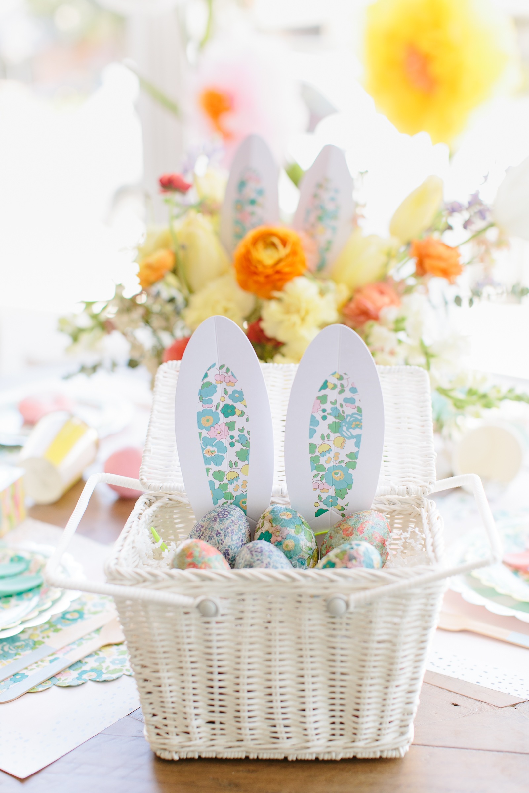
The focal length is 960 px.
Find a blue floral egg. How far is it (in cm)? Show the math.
Location: (352, 556)
Opposite edges: (319, 560), (379, 554)
Apparent size = sqrt((379 - 319)^2 + (560 - 554)^2) = 60 px
Actual size: about 4.1 cm
Depth = focal length * actual size / apparent size = 960 * 4.1 / 60 = 65.6 cm
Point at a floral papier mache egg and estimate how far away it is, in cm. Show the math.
Location: (360, 531)
Opposite edges: (325, 536), (390, 529)
Apparent size = sqrt((390 - 325)^2 + (536 - 529)^2) = 65 px
Actual size: about 4.9 cm
Depth = focal length * actual size / apparent size = 960 * 4.9 / 65 = 72.4 cm
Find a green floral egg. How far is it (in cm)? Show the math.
Location: (289, 535)
Opposite edges: (265, 511), (316, 563)
Apparent size = sqrt((316 - 265)^2 + (563 - 511)^2) = 73 px
Actual size: about 5.4 cm
Depth = focal length * actual size / apparent size = 960 * 5.4 / 73 = 71.0 cm
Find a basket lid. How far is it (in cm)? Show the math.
Location: (277, 380)
Opposite edges: (146, 434), (432, 430)
Apparent size = sqrt((432 - 146)^2 + (434 - 430)^2) = 286 px
Actual size: about 23.7 cm
Depth = focal length * actual size / apparent size = 960 * 23.7 / 286 = 79.6 cm
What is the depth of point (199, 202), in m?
1.031
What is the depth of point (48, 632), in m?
0.818
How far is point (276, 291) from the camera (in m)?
0.921
